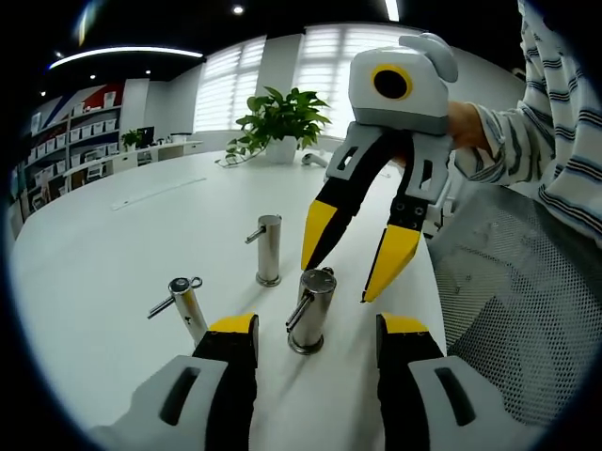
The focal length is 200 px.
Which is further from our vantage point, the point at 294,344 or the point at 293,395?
the point at 294,344

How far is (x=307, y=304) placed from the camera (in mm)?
98

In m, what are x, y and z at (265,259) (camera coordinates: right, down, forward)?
(-0.043, 0.027, 0.172)

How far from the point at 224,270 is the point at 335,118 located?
8.175 feet

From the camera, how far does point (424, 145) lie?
0.121m

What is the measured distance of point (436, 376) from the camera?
0.046m

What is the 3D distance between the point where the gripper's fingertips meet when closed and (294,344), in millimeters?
31

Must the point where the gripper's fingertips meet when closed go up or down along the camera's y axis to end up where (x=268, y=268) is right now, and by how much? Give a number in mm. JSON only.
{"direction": "up", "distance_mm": 23}

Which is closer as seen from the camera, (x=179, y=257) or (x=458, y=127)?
(x=458, y=127)

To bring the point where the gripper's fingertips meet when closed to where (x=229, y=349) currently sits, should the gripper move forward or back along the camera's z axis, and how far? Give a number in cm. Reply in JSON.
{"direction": "back", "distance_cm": 4.7}

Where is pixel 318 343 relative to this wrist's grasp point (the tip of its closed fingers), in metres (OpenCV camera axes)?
(-0.001, 0.025, 0.014)

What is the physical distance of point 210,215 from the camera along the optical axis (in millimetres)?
300

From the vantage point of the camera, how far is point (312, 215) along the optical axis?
0.440 ft

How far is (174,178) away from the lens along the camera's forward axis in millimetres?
481

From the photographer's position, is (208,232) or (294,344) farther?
(208,232)

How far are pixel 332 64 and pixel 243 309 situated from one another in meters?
2.851

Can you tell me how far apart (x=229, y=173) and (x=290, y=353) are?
0.590m

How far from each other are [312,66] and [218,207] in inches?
107.66

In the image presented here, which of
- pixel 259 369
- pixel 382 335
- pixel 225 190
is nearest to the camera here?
pixel 382 335

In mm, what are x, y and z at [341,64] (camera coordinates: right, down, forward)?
(352, -2118, 1886)

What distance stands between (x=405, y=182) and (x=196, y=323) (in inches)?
6.16

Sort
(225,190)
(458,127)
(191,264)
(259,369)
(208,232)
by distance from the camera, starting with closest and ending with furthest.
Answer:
(259,369)
(458,127)
(191,264)
(208,232)
(225,190)

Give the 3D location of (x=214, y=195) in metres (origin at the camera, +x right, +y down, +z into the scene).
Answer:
(-0.211, -0.072, 0.383)

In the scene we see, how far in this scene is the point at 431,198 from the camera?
0.352 feet

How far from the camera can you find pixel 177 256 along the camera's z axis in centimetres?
19.2

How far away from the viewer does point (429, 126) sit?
113mm

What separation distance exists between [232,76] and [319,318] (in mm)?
3905
